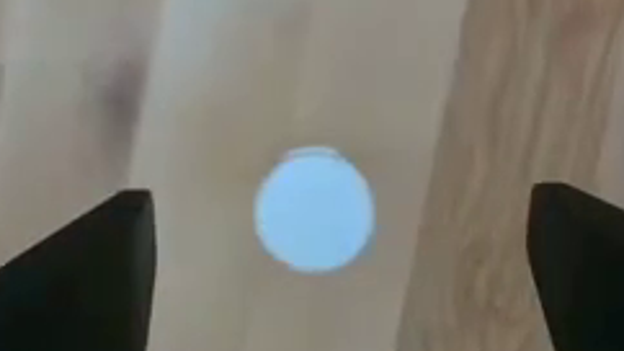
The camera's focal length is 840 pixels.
**Question:** Does the white-capped bottle at column 315, row 207 fit in 1 cm of space side to side? Answer yes or no.
**Answer:** no

**Question:** Tell me the distance between the camera and the white-capped bottle at column 315, row 207. Roughly is fine.
**Answer:** approx. 18 cm

